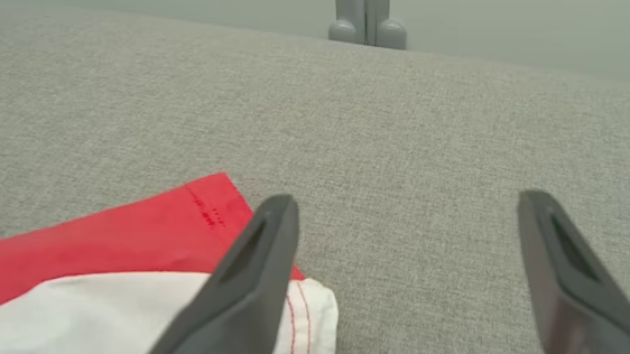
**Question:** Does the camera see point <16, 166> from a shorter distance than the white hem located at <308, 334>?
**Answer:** no

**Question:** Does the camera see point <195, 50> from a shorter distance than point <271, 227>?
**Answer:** no

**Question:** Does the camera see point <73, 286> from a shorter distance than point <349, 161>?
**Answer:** yes

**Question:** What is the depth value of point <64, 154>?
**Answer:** 31.2 cm

